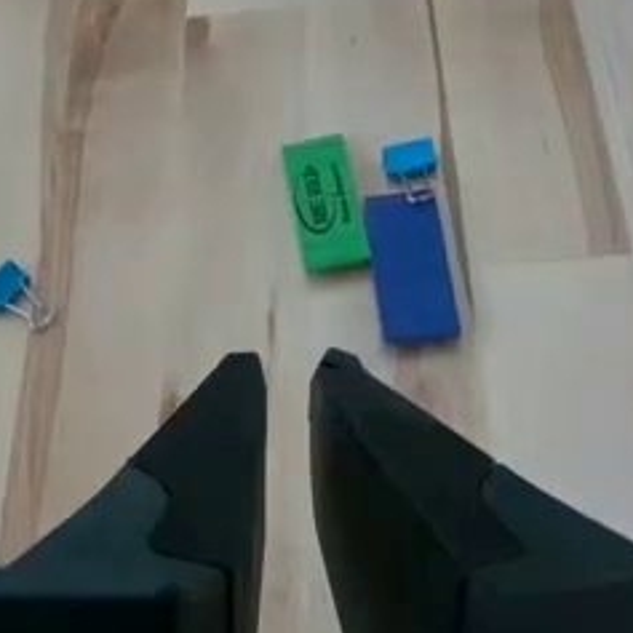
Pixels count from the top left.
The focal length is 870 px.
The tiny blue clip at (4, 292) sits 11 inches from the camera.
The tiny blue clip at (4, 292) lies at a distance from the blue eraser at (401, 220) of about 5 inches.
